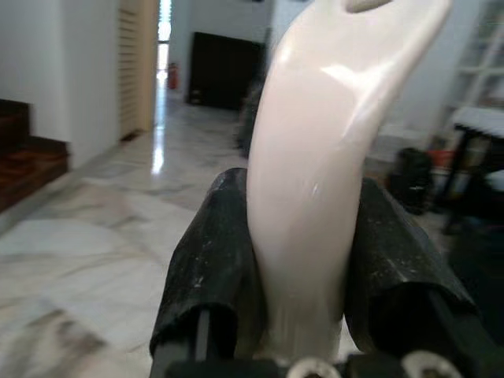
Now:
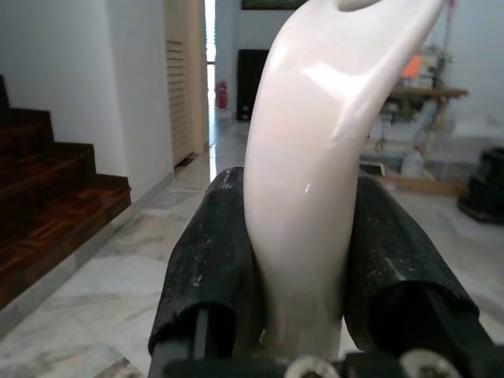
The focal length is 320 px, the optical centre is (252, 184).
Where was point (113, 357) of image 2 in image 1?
[48, 308]
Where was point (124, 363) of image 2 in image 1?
[59, 313]
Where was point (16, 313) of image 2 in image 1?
out of view
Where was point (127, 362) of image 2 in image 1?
[62, 312]
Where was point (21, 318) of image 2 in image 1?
out of view
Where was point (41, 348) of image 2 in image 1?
out of view
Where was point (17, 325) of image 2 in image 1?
out of view
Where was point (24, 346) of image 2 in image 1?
out of view
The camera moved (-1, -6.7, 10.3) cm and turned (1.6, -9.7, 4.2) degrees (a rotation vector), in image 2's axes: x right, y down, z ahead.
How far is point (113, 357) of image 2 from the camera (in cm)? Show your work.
Match in image 1: (48, 308)
Lens distortion: small
Corrected for the turn = (48, 308) rotated by (-1.6, 9.7, -4.2) degrees = (124, 319)
Parallax in y = 319 - 357 = -38 px
Pixels from centre = 319 - 184 = 135 px
Depth = (focal length · move down - pixels from centre · move ahead) / parallax = (320 · (-6.7) - 135 · 10.3) / (-38) = (-2144 - 1390.5) / (-38) = -3534.5 / (-38) = 93.0 cm
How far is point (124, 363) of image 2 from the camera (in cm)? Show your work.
Match in image 1: (59, 313)
Lens distortion: small
Corrected for the turn = (59, 313) rotated by (-1.6, 9.7, -4.2) degrees = (134, 324)
Parallax in y = 324 - 363 = -39 px
Pixels from centre = 324 - 184 = 140 px
Depth = (focal length · move down - pixels from centre · move ahead) / parallax = (320 · (-6.7) - 140 · 10.3) / (-39) = (-2144 - 1442) / (-39) = -3586 / (-39) = 91.9 cm
